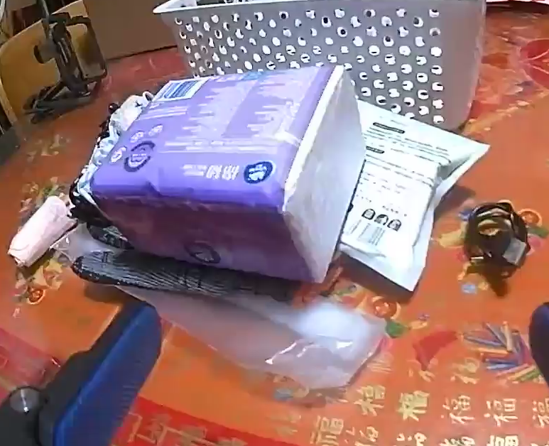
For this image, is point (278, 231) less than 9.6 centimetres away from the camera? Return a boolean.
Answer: false
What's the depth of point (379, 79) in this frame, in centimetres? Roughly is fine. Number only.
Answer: 31
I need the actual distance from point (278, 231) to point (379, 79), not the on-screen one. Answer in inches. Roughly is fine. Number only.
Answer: 8
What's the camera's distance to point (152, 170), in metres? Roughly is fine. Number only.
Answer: 0.20
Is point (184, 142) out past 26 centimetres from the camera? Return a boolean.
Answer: false
